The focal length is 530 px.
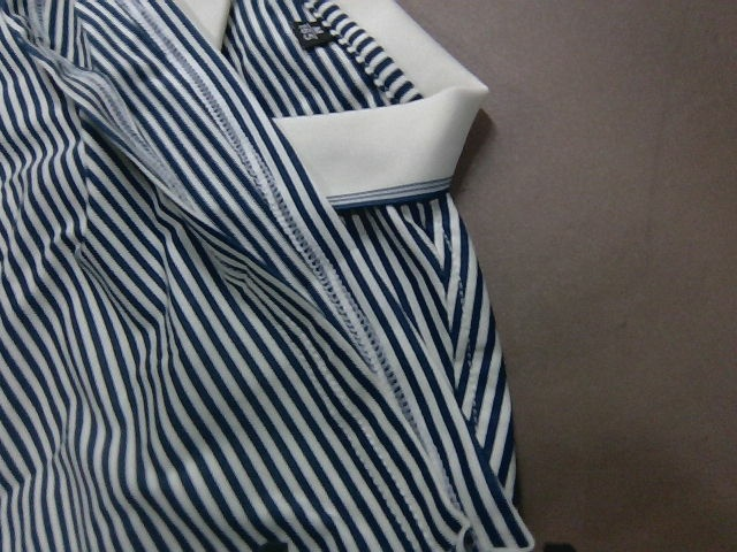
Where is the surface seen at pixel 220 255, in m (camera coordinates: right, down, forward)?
(-0.056, -0.007, 0.199)

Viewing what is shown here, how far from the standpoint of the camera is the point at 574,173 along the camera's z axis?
0.629 ft

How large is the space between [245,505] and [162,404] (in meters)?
0.048

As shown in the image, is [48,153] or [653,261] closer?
[653,261]

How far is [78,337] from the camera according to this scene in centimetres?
21.9

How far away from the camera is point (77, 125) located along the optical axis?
0.801ft

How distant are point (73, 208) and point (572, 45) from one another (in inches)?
8.63

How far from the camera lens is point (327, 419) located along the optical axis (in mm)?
183

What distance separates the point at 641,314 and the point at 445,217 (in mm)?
74

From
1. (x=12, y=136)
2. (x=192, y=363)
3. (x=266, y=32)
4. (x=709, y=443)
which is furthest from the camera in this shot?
(x=12, y=136)

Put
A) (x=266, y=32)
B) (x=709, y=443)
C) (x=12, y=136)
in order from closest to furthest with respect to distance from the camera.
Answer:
(x=709, y=443), (x=266, y=32), (x=12, y=136)

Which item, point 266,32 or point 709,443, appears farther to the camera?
point 266,32

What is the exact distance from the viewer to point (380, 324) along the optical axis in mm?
190

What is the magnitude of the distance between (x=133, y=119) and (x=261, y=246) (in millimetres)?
90

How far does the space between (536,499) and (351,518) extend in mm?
59

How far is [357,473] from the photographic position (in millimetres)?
176

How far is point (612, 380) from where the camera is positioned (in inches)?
6.81

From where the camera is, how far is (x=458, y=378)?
0.602 feet

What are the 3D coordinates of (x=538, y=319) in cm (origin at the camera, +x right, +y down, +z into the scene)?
(5.8, 1.5, 18.3)

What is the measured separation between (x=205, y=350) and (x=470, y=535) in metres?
0.110

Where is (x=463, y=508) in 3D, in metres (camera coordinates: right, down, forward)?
(0.029, 0.074, 0.167)

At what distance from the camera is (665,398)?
16.8 cm

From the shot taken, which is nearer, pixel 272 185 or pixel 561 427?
pixel 561 427
